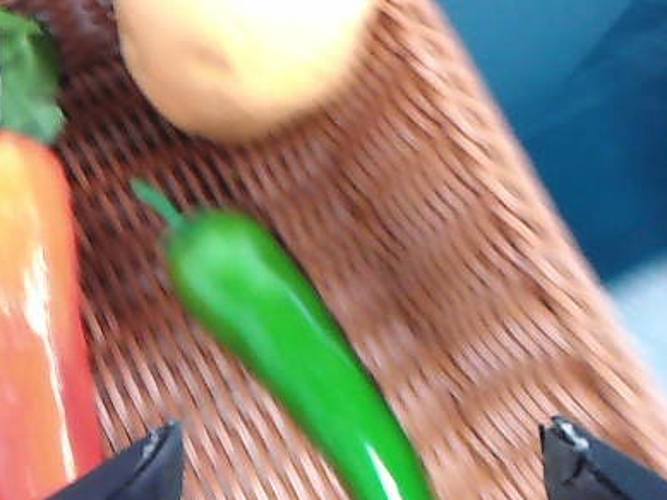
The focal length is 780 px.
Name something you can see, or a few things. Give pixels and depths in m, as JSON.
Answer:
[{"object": "red-orange carrot", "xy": [4, 315], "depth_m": 0.204}, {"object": "pepper", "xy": [321, 375], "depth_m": 0.212}]

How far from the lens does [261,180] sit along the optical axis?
0.258 metres

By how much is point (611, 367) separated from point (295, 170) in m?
0.120

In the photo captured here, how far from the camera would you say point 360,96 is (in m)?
0.240

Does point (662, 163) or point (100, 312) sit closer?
point (100, 312)

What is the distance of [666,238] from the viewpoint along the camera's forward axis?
27.0cm

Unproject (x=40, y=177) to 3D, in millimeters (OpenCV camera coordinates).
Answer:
(-78, -19, 212)

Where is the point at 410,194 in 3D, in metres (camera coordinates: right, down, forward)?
(0.023, -0.017, 0.234)

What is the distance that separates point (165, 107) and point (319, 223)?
61 millimetres

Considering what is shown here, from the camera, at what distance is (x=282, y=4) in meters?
0.194

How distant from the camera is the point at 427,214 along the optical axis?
23.0 centimetres

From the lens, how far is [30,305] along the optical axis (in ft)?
0.675

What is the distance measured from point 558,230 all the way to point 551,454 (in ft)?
0.345

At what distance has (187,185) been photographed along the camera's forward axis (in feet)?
0.840

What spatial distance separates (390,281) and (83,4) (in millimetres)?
129

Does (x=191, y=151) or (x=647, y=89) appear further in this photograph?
(x=647, y=89)

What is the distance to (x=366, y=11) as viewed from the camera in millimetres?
207

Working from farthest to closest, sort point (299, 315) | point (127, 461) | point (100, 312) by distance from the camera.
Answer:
point (100, 312), point (299, 315), point (127, 461)
